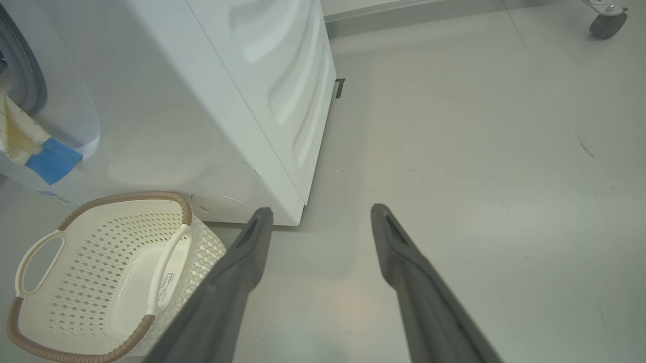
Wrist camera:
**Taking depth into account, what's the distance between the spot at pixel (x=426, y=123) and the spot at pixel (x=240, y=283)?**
about 21.1 inches

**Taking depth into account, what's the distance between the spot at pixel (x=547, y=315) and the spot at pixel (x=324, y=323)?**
about 11.3 inches

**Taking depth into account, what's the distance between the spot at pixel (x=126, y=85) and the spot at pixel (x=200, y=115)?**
about 2.5 inches

